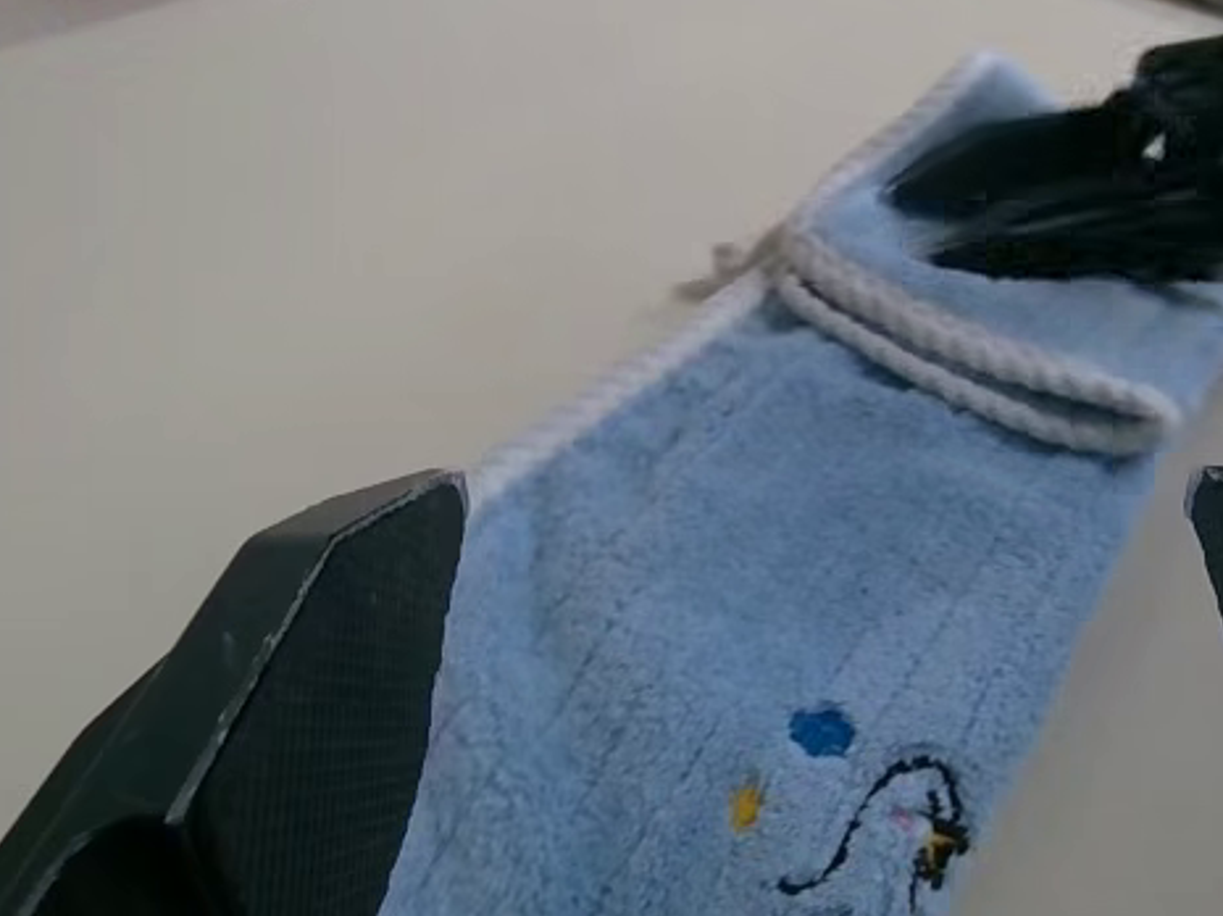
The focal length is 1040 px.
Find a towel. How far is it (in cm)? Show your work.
Pixel: (771, 601)
Edges: (492, 460), (1038, 732)
Size in the image = sqrt((1038 - 492)**2 + (732 - 460)**2) = 610 px
Actual size ~ 11.6 cm
Depth = focal length * actual size / size in the image = 1040 * 11.6 / 610 = 19.8 cm
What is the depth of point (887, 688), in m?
0.174
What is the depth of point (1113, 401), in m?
0.222
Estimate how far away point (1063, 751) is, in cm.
17.4
